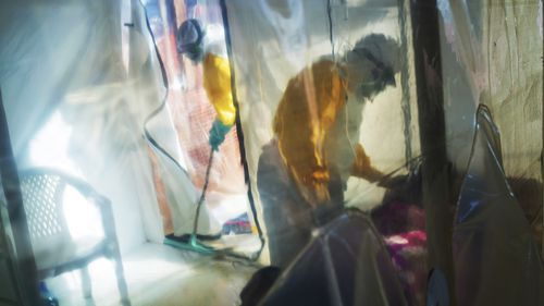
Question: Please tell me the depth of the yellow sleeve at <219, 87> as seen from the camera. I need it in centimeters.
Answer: Its depth is about 266.9 cm.

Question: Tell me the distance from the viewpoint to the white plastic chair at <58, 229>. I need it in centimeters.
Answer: It's 226.8 cm away.

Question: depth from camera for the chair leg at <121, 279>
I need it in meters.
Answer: Roughly 2.397 m from the viewpoint.

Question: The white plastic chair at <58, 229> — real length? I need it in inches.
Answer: Approximately 27.9 in.

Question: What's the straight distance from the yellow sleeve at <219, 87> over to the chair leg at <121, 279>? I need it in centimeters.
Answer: Straight line: 104.2 cm.

